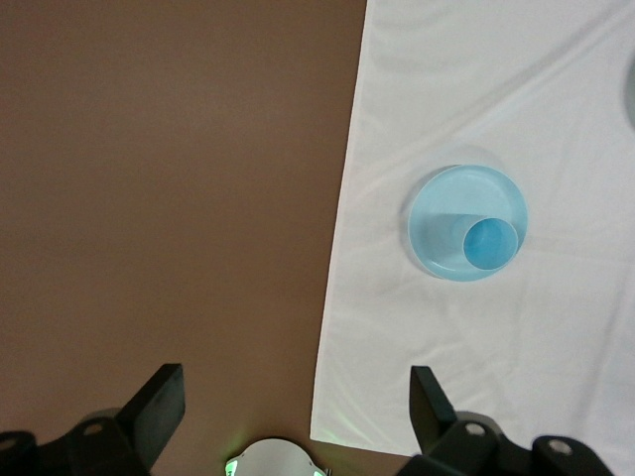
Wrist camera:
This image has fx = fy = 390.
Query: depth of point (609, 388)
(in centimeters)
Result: About 66.3 cm from the camera.
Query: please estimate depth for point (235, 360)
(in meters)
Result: Somewhere near 0.671 m.
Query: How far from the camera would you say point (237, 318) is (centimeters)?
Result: I'd say 65.5 cm.
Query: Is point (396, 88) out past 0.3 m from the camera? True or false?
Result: true
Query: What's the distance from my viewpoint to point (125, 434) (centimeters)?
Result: Roughly 11.2 cm.
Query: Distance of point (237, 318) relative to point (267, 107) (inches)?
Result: It comes to 13.7 in.
